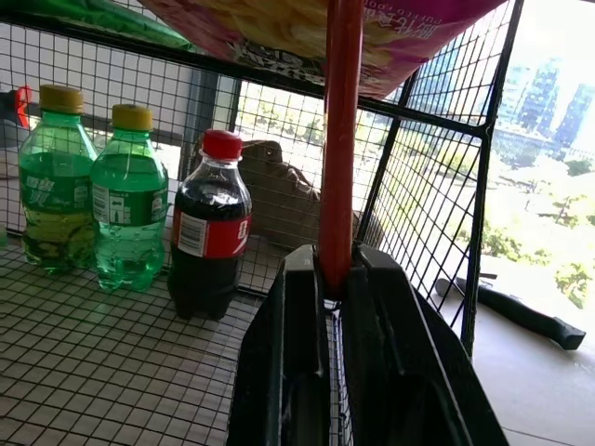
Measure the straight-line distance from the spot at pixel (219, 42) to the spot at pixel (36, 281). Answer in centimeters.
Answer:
That's roughly 28.6 cm.
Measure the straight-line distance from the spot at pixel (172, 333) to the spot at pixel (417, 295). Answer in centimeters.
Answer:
That's roughly 27.2 cm.
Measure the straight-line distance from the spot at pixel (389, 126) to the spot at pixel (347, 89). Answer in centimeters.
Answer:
That's roughly 26.8 cm.
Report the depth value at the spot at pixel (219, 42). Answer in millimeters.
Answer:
Looks like 152 mm.
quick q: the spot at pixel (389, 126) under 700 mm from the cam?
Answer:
yes
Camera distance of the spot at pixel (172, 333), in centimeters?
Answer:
Estimated at 30.0 cm.
